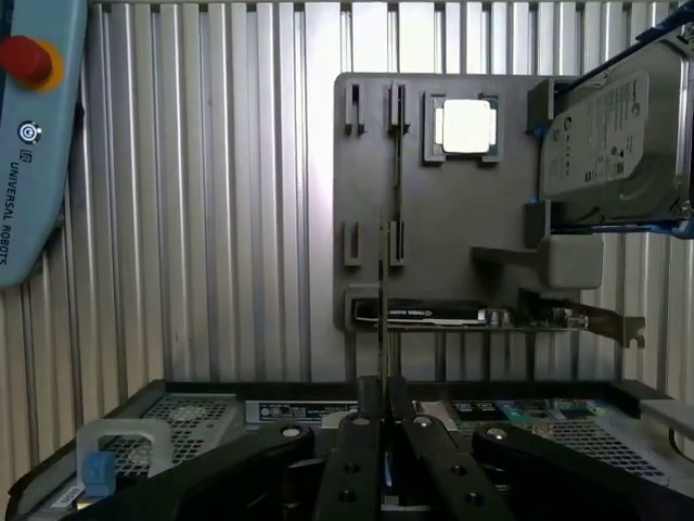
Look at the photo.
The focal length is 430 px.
the pendant at (x=33, y=142) ↔ the hard drive at (x=618, y=130) distance ... 0.41 m
the hard drive at (x=618, y=130) depth estimate ... 0.26 m
depth of the spot at pixel (x=654, y=28) ... 0.23 m
farther from camera (the tray at (x=434, y=207) vs the spot at pixel (x=342, y=443)) ... the tray at (x=434, y=207)
depth of the pendant at (x=33, y=142) ... 0.32 m
the spot at pixel (x=422, y=391) z distance from camera ... 0.36 m
the spot at pixel (x=230, y=155) ↔ the tray at (x=434, y=207) distance ... 0.18 m
